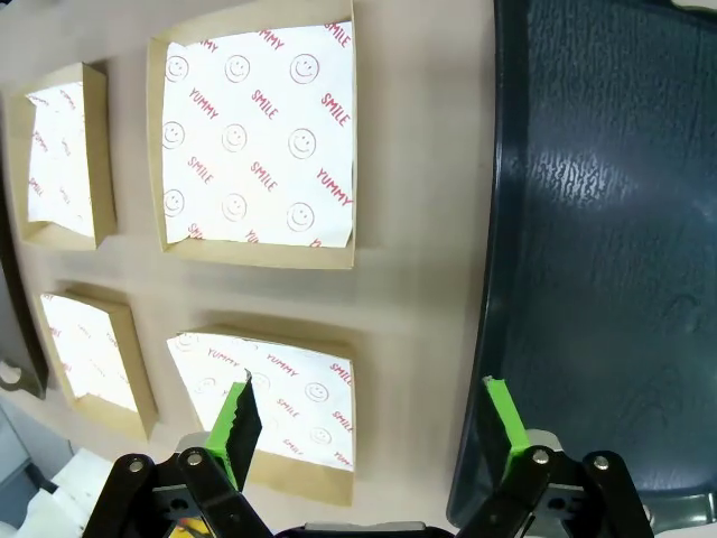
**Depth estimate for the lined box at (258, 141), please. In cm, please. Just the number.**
22.9

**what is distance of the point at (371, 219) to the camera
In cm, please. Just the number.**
23.0

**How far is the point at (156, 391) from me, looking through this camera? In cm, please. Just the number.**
33.8

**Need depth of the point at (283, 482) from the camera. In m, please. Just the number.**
0.307

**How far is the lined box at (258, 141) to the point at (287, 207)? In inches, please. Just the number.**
1.7

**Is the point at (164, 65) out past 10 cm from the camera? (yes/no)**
Yes

